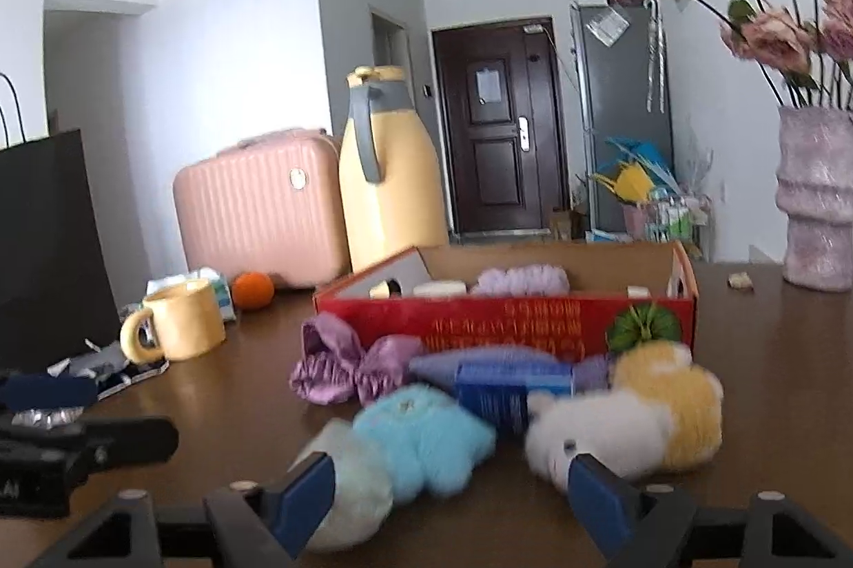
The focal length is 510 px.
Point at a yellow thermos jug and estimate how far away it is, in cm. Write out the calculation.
Location: (392, 193)
Endpoints: (340, 171), (437, 157)
Size in pixels = √((437 - 340)² + (171 - 157)²) = 98 px
Actual size ≈ 12.7 cm
Distance from the camera = focal length · actual size / size in pixels = 510 · 12.7 / 98 = 66.1 cm
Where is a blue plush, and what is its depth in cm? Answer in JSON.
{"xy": [430, 442], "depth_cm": 28.7}
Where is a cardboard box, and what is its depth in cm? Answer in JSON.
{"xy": [576, 327], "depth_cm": 37.4}
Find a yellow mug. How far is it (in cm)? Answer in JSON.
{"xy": [185, 318], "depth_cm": 53.7}
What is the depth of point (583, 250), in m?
0.564
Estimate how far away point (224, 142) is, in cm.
289.4
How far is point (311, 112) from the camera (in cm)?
270.2
